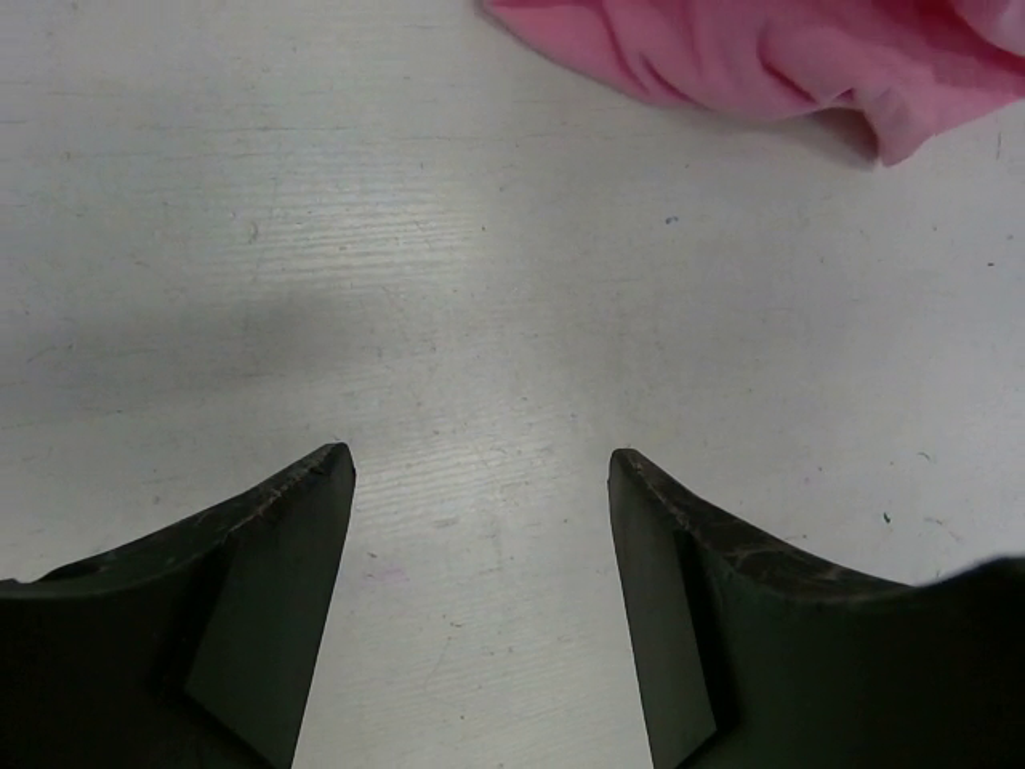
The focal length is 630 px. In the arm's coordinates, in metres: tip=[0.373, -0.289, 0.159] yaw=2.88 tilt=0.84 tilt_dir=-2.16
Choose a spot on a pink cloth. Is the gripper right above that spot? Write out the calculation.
Pink cloth: at (923, 64)
Where the gripper would land: (387, 396)
Gap right in the picture ≈ 0.278 m
Gap up in the picture ≈ 0.167 m
Picture right, in the arm's axes = (cos(yaw), sin(yaw)) = (cos(2.88), sin(2.88)) = (-0.966, 0.259)
Picture up, in the arm's axes = (-sin(yaw), cos(yaw)) = (-0.259, -0.966)
Move = gap right × picture right + gap up × picture up = 0.278 × (-0.966, 0.259) + 0.167 × (-0.259, -0.966) = (-0.312, -0.089) m
New position = tip + move = (0.373, -0.289) + (-0.312, -0.089) = (0.061, -0.378) m
Distance to move = √((-0.312)² + (-0.089)²) = 0.324 m
Lined up (within 0.02 m)? 0.324 ≥ 0.02, so no
